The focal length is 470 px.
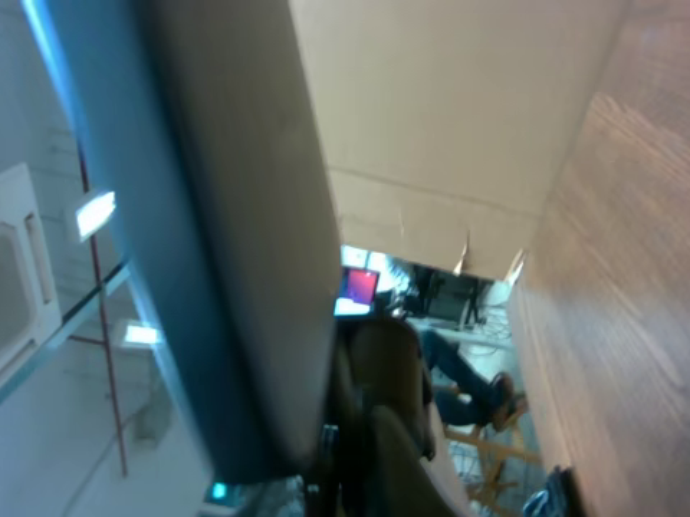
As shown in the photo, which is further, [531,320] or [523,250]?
[523,250]

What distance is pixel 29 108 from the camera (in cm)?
304.2

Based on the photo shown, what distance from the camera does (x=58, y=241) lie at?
3449mm

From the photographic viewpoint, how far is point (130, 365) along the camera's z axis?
4.493 metres

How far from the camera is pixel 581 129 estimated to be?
70.9cm

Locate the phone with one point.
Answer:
(203, 216)

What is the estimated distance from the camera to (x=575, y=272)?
625 mm

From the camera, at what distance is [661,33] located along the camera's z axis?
0.541m

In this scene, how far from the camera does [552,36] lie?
671mm

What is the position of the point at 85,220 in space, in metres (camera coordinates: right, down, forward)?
(-1.569, -0.231, 2.853)

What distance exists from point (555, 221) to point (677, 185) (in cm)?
27.8

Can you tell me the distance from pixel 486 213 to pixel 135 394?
4.704m

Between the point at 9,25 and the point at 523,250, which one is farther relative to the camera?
the point at 9,25

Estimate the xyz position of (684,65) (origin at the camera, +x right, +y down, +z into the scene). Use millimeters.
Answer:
(363, -206, 482)

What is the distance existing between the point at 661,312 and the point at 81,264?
13.274 ft

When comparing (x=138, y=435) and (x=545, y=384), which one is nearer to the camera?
(x=545, y=384)

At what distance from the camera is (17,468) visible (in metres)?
3.370

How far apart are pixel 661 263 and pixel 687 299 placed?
56 mm
